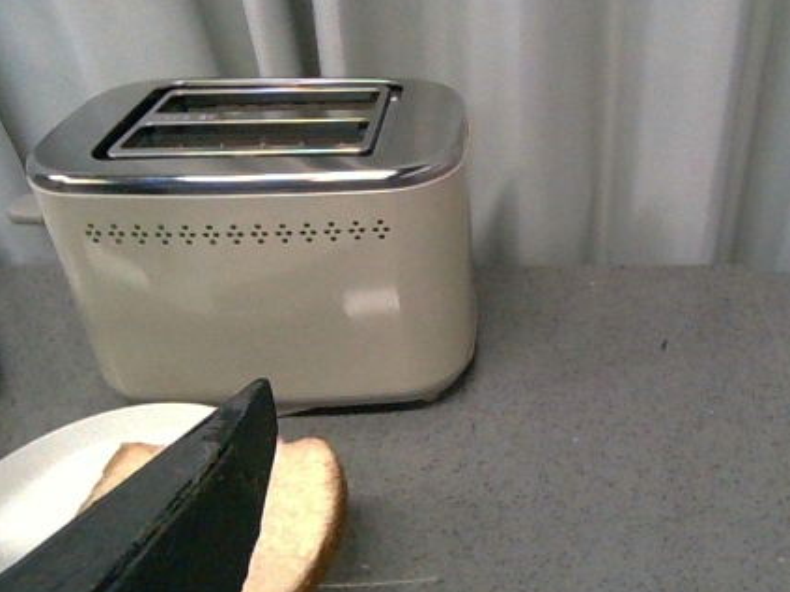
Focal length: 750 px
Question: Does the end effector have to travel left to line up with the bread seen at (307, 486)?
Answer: yes

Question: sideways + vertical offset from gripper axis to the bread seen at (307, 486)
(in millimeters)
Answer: left 100 mm, down 203 mm

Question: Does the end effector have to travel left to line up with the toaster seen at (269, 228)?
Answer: yes

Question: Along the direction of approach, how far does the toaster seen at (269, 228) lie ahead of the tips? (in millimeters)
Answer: approximately 277 mm

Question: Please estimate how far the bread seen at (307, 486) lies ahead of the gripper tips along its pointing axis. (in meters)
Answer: approximately 0.162 m

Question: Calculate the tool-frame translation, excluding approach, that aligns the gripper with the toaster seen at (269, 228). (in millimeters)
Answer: left 138 mm, down 132 mm

